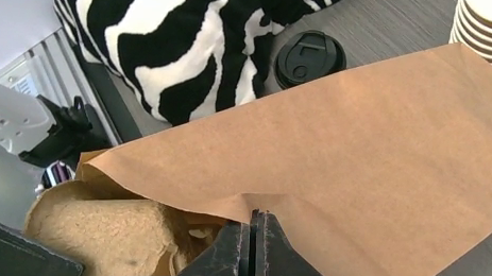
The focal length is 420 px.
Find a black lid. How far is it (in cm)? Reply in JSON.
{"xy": [312, 54], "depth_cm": 49.5}
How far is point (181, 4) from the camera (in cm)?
53.8
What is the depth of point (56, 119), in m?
0.520
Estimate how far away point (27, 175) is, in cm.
68.8
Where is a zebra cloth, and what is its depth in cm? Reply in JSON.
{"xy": [179, 1], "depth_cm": 53.8}
